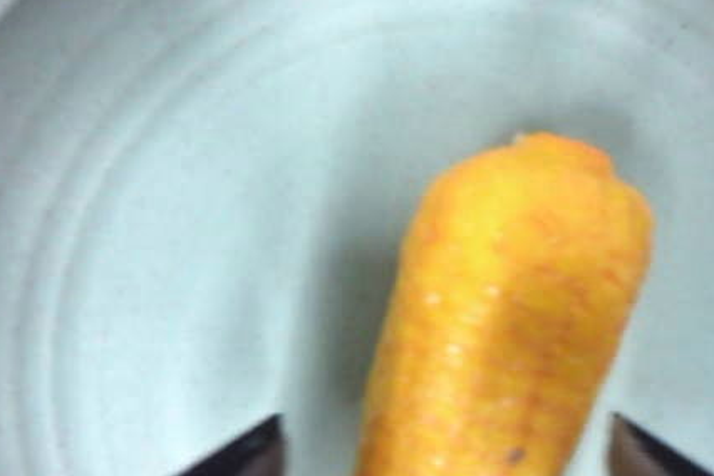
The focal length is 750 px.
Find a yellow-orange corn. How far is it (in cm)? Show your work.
Position in the image: (527, 247)
Edge pixels: (367, 390), (564, 462)
Apparent span = sqrt((564 - 367)^2 + (462 - 390)^2) = 210 px
True span: about 3.3 cm
Distance from the camera = focal length * true span / apparent span = 750 * 3.3 / 210 = 11.8 cm
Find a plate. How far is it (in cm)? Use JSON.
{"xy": [176, 146], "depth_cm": 14.5}
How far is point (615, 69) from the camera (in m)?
0.143
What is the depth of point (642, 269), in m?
0.118
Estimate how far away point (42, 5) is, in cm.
12.6
